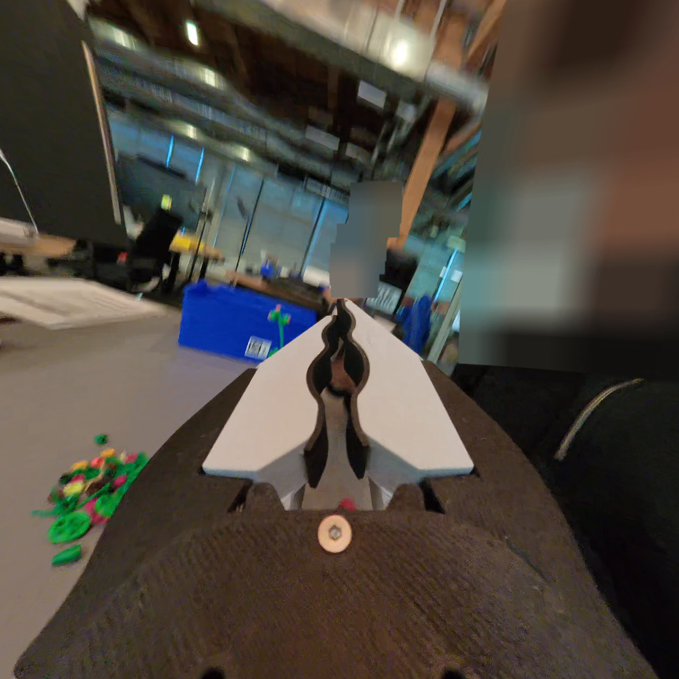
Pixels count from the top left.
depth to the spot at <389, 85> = 237 cm.
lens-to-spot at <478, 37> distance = 232 cm.
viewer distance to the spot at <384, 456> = 7 cm.
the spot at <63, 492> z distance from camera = 19 cm.
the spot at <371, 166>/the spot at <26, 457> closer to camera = The spot at <26, 457>.
